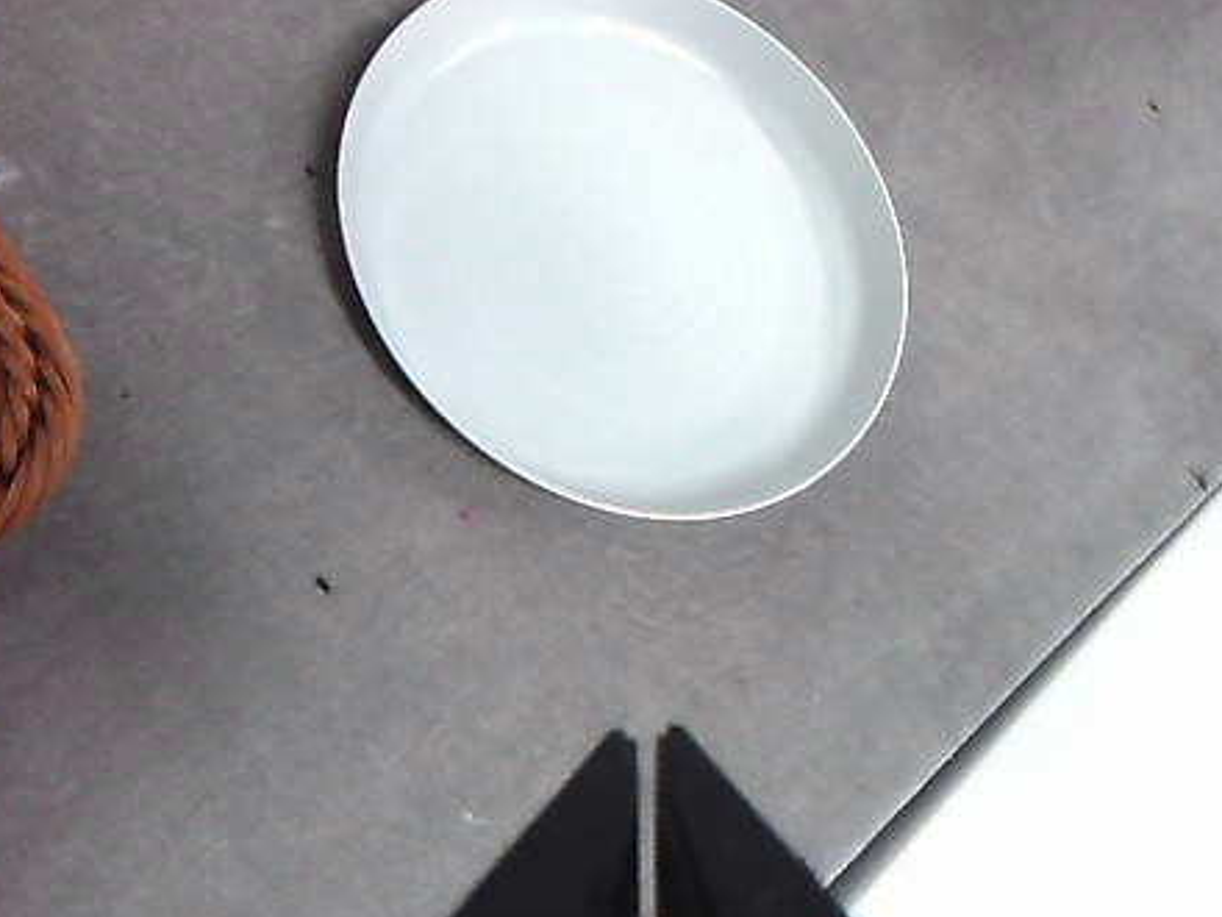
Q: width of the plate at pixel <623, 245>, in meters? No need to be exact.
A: 0.19 m
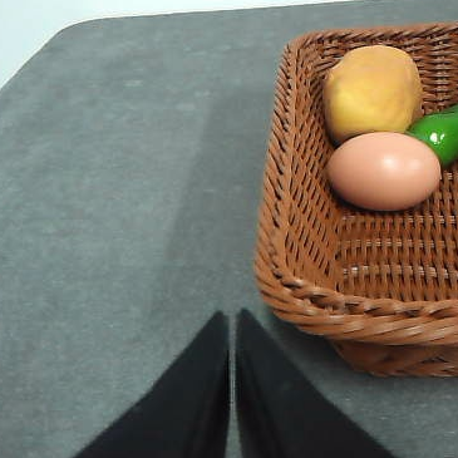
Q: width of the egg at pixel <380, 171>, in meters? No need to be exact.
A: 0.06 m
